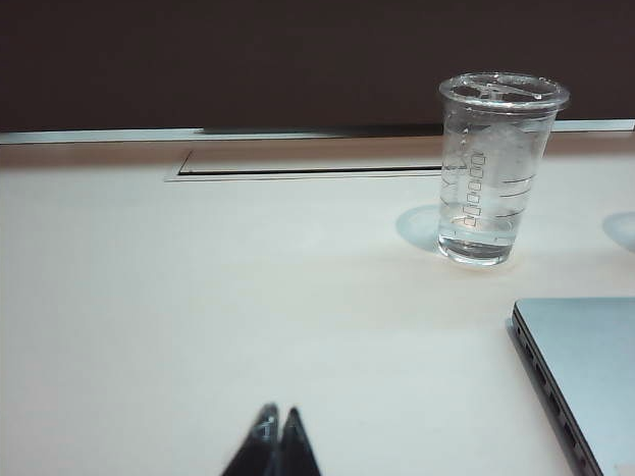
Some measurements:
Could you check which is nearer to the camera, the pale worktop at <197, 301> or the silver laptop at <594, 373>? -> Pretty sure it's the silver laptop.
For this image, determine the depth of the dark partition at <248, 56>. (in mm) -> Roughly 655 mm.
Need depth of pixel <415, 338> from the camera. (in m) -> Its depth is about 0.335 m.
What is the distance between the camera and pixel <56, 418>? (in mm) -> Roughly 287 mm.
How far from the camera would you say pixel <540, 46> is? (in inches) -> 25.2 in, roughly.
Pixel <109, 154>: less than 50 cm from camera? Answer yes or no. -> no
